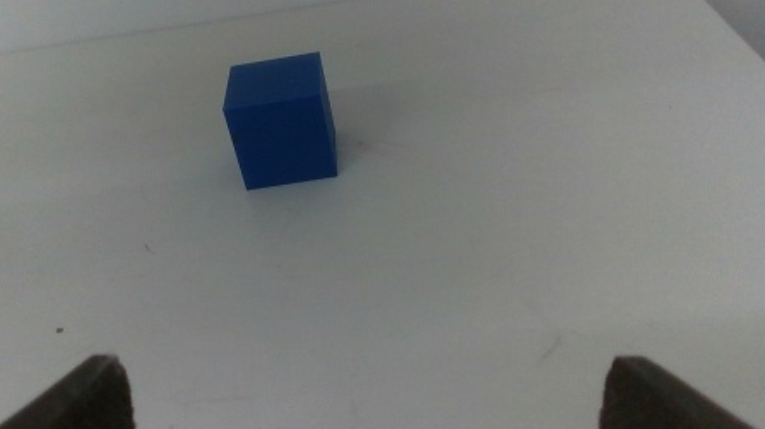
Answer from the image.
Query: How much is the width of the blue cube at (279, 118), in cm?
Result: ~5.3 cm
